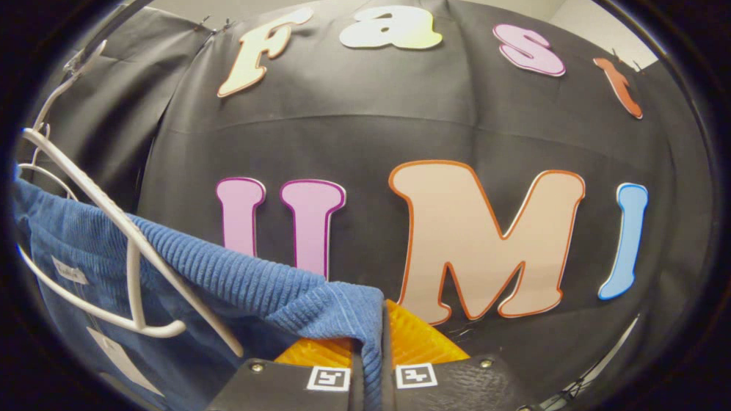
Ranking point (x=541, y=104) and point (x=400, y=370) by depth, the farther comes out as point (x=541, y=104).
Measured in 3D, the distance from point (x=400, y=370) to point (x=242, y=58) is 81.5 centimetres.
Between point (x=242, y=58) and point (x=528, y=277), the one lying at greater depth is point (x=242, y=58).
The straight-line distance between point (x=528, y=277) and point (x=539, y=297) is 7.0 centimetres.
Going straight from point (x=541, y=104) to point (x=336, y=125) covers 44.2 centimetres.
The distance between the lens and point (x=341, y=348) is 8.4 centimetres.
The range from the camera to point (x=336, y=125) is 39.7 centimetres.
The depth of point (x=539, y=297) is 32.4 centimetres.
